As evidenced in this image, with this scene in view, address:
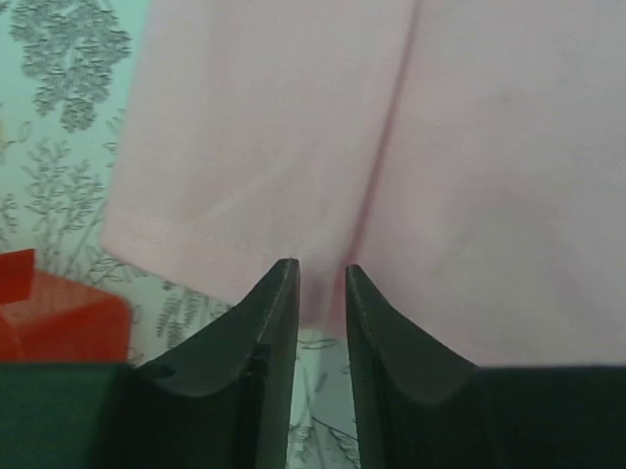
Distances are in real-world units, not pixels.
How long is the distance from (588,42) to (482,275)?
0.073 metres

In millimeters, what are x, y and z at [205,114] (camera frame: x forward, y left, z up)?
(189, 38, 43)

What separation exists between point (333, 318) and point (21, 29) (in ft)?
0.561

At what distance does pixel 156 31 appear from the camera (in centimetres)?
19.2

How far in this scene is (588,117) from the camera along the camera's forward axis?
147 mm

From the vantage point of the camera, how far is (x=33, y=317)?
16.7cm

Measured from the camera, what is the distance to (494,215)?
15.9cm

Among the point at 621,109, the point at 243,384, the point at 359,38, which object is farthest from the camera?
the point at 359,38

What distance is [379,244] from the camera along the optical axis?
17.3cm

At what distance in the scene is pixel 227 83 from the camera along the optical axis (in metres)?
0.184

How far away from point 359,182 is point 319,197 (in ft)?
0.048

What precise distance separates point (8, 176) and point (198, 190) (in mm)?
92

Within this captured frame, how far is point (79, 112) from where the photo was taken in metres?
0.207

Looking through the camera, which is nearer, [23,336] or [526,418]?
[526,418]

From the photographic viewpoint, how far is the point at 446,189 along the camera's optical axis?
16.3 cm

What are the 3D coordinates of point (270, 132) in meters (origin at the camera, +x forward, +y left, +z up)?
(0.181, 0.014, 0.035)

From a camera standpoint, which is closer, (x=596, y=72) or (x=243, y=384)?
(x=243, y=384)

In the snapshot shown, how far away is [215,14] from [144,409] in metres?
0.172

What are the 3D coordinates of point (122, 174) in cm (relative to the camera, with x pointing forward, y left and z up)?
(20.4, 7.3, 2.3)

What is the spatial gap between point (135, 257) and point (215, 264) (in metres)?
0.035

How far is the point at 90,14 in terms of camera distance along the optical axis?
0.659 ft

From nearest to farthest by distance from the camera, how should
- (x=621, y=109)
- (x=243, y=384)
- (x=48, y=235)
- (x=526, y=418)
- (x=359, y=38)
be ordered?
(x=526, y=418) → (x=243, y=384) → (x=621, y=109) → (x=359, y=38) → (x=48, y=235)
